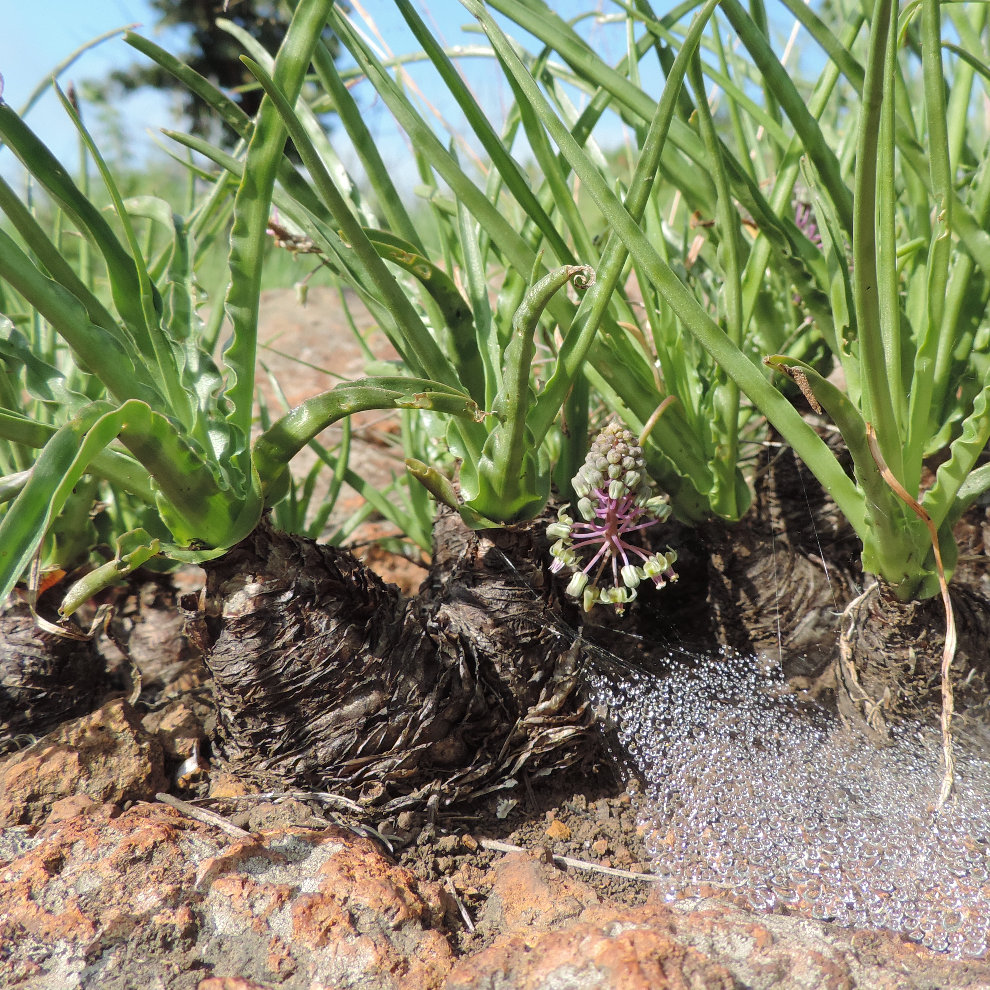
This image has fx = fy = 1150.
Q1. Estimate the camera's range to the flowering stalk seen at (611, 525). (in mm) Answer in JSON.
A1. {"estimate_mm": 166}

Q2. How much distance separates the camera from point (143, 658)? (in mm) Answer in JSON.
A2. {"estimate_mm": 195}

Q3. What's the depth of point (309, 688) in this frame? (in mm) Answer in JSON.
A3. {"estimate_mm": 160}

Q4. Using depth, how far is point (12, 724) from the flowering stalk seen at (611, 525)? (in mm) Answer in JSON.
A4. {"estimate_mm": 96}

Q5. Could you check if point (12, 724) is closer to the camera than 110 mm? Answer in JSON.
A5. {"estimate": false}

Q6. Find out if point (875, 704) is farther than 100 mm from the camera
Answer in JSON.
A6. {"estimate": true}

